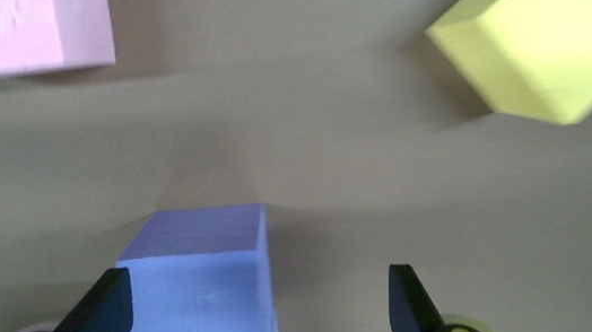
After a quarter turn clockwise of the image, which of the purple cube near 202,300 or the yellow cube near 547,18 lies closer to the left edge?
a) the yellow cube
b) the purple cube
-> b
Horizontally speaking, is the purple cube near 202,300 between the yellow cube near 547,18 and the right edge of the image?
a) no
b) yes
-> a
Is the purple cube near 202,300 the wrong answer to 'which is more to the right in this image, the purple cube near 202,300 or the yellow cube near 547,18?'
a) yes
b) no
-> a
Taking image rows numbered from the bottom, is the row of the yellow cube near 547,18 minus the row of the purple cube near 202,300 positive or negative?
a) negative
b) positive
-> b
